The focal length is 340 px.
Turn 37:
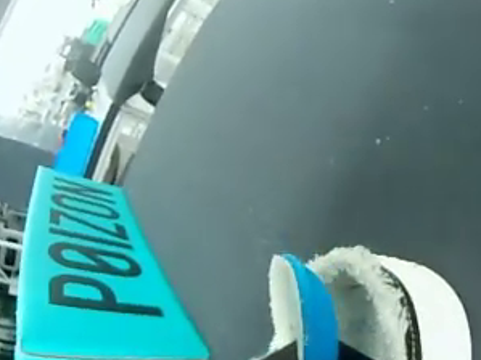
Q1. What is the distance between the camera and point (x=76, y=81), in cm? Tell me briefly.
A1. 458.3 cm or so.

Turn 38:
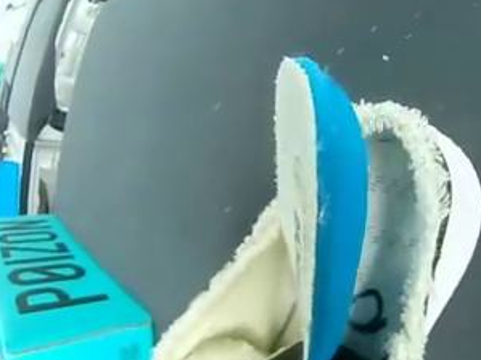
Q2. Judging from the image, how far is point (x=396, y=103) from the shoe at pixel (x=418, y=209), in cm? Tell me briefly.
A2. Close to 8.7 cm.

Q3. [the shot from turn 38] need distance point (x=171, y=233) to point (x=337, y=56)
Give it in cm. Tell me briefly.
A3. I get 19.4 cm.

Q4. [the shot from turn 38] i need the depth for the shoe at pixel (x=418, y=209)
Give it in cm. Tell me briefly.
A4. Estimated at 9.5 cm.

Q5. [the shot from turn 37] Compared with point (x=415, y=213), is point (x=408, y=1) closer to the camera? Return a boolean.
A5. False

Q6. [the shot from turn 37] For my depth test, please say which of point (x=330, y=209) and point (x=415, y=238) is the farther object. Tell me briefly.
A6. The farther one is point (x=330, y=209).

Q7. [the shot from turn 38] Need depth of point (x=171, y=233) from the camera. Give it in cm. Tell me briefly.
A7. It's 28.9 cm away.

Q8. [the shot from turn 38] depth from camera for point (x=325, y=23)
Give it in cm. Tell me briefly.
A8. Maybe 19.7 cm.

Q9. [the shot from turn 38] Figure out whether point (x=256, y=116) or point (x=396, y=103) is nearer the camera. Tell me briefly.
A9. Point (x=396, y=103).

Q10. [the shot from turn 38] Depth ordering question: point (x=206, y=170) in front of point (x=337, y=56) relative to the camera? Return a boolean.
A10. False

